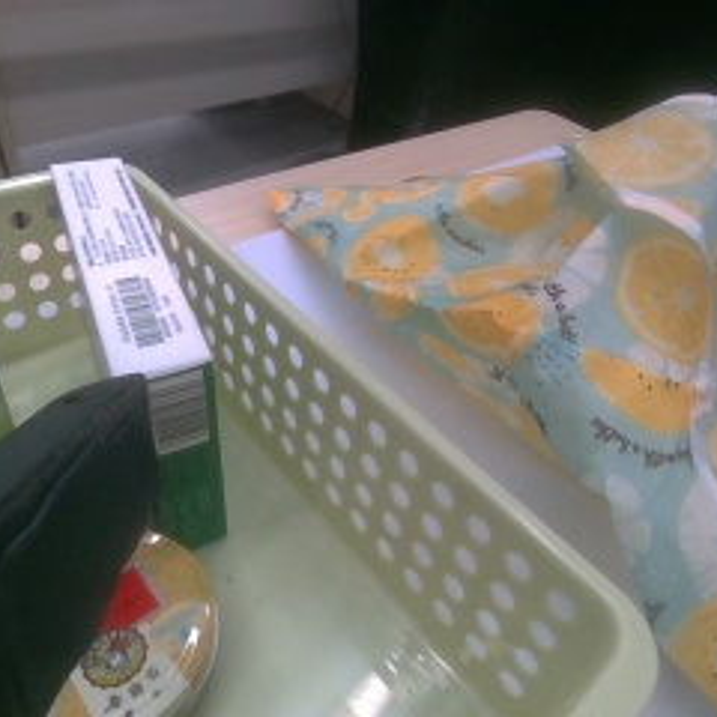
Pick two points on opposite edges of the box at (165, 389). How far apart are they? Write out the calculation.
True span: about 16.1 cm
Opposite edges: (88, 163), (217, 539)
Apparent span = sqrt((217 - 88)^2 + (539 - 163)^2) = 398 px
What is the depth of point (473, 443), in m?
0.300
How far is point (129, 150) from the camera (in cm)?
171.7
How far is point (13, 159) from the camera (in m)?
1.358
